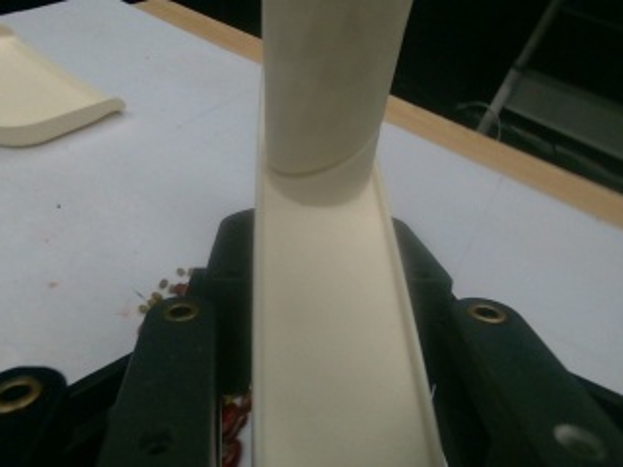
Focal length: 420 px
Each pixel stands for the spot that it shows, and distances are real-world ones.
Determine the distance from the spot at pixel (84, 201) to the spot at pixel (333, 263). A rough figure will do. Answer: 23 centimetres
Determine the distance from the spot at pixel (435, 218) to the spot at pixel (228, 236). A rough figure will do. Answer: 25 centimetres
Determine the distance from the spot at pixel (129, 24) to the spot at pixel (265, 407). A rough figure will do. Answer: 51 centimetres
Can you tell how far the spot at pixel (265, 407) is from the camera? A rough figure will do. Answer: 7 centimetres
